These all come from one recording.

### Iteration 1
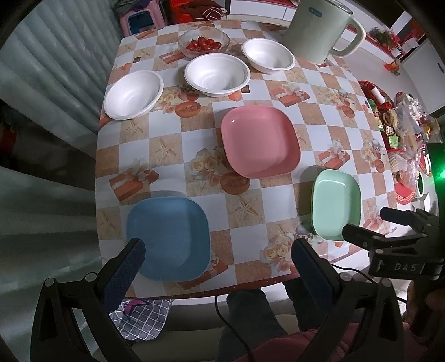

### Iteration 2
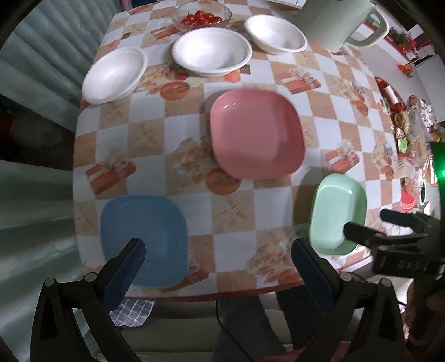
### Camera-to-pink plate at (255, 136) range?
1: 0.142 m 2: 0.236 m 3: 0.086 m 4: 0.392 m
2

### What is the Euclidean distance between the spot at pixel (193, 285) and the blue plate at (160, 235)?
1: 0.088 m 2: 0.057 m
1

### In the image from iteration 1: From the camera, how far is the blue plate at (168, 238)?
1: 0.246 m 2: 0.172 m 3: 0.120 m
1

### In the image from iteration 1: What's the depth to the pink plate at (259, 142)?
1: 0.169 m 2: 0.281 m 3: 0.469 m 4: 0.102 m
2

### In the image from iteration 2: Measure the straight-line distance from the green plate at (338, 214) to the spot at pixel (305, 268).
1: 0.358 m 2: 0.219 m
2

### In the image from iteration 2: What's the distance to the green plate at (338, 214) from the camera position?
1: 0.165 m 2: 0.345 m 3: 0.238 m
3

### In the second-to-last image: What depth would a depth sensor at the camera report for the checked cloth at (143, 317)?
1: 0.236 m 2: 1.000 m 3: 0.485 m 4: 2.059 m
3

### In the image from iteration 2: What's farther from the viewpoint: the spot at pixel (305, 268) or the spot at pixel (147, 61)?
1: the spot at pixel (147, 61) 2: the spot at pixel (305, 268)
1

